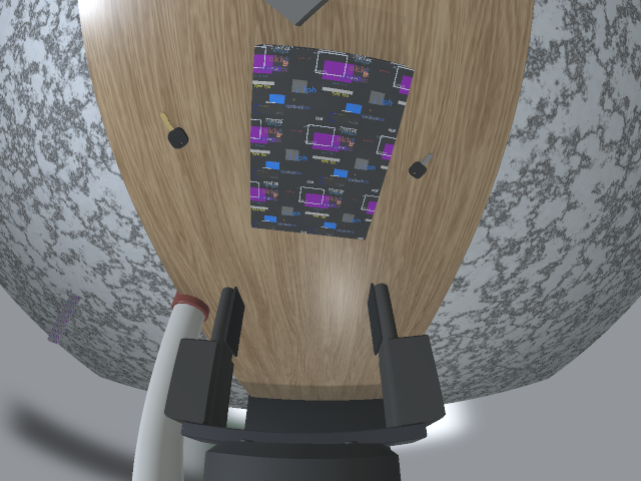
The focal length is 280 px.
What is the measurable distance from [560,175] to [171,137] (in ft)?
5.329

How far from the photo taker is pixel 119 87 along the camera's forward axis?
0.264m

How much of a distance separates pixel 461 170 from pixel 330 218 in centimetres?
19.8

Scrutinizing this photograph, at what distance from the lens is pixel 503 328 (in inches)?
81.16

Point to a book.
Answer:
(322, 137)

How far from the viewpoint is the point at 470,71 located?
0.258 m

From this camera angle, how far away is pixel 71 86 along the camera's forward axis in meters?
0.765

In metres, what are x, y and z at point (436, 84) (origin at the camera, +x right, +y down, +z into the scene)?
(0.136, -0.183, 0.275)

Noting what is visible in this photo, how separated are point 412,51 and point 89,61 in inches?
16.29

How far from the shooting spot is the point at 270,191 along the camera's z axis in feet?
1.120

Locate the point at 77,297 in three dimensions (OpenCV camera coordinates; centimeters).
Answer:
(-223.4, 52.1, 186.2)

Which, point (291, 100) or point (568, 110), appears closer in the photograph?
point (291, 100)

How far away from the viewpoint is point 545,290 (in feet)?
5.585

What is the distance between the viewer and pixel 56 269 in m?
1.632

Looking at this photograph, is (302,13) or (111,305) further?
(111,305)

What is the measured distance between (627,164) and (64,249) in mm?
3846

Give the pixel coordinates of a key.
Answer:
(420, 167)

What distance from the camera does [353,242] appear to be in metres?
0.445

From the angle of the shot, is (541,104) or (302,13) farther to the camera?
(541,104)
